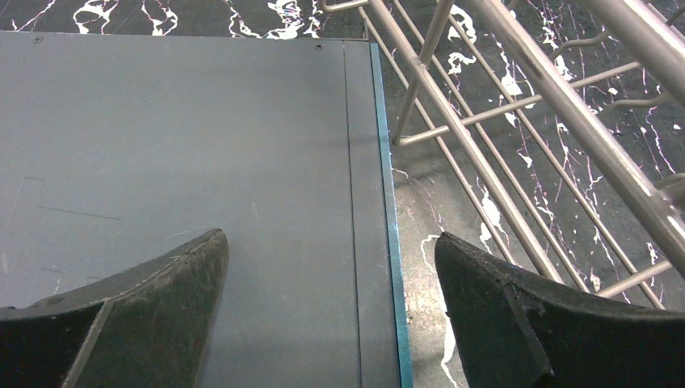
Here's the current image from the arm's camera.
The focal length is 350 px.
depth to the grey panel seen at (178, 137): 0.172 meters
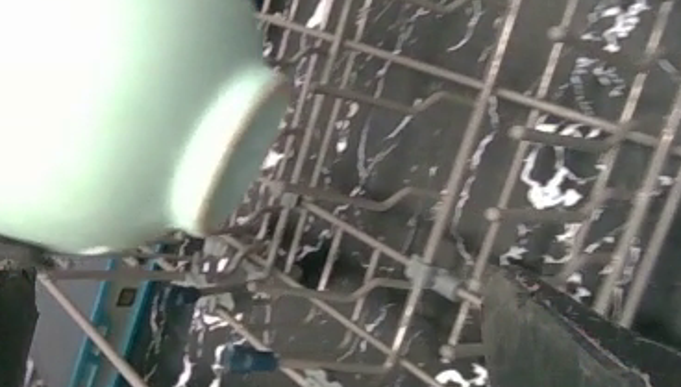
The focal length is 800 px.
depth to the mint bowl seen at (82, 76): 0.191 meters
